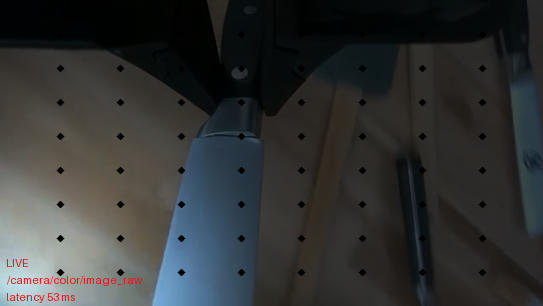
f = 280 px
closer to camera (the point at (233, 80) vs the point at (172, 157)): The point at (233, 80)
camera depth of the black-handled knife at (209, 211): 7.8 centimetres
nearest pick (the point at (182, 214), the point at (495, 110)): The point at (182, 214)
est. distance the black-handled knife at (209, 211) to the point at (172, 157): 11.0 centimetres
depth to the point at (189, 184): 8.2 centimetres
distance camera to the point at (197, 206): 7.9 centimetres
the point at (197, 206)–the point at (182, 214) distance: 0.5 centimetres
